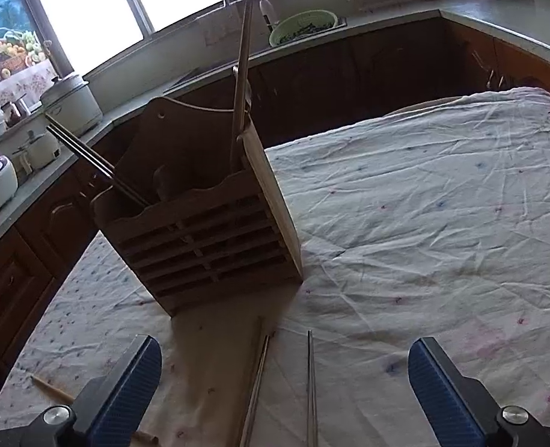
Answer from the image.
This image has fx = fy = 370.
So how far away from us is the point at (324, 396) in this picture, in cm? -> 22.3
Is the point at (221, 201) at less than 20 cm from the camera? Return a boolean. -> False
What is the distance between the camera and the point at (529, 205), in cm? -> 28.0
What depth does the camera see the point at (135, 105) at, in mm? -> 1589
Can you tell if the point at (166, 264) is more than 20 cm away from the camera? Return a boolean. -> True
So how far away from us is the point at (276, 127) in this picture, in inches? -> 56.7
